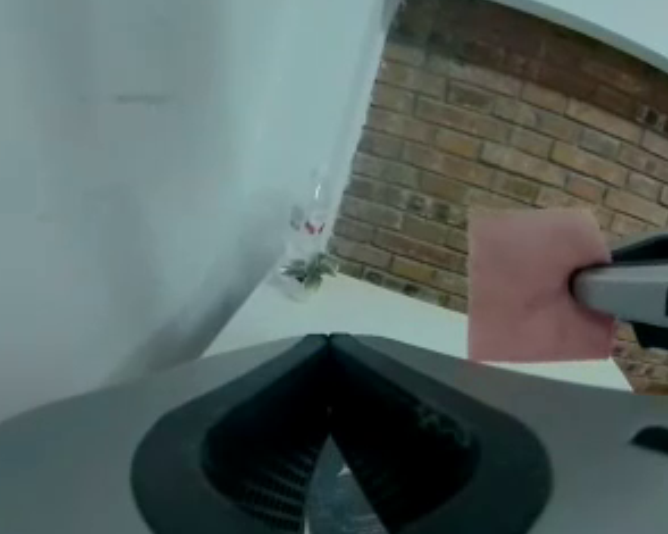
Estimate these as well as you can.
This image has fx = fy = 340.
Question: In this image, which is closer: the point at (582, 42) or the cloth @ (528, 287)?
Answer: the cloth @ (528, 287)

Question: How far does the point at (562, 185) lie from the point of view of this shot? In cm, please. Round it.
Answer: 77cm

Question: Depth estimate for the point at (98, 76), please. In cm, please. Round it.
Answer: 22cm

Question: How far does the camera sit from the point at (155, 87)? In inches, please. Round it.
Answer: 12in

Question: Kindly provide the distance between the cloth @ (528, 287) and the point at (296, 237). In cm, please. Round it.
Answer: 45cm

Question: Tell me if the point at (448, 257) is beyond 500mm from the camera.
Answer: yep

